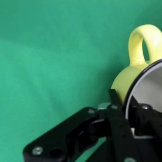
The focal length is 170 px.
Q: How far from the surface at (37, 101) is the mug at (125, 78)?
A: My estimate is 154 millimeters.
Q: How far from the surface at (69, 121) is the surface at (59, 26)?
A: My estimate is 177 millimeters.
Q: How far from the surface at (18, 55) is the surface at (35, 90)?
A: My estimate is 57 millimeters.
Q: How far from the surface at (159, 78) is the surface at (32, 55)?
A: My estimate is 180 millimeters.
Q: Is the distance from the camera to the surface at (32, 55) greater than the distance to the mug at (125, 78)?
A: Yep.
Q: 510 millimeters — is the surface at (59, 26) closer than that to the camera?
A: Yep.
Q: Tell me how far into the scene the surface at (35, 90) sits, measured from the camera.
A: Looks like 258 millimeters.
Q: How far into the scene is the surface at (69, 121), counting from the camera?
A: Depth: 107 millimeters.
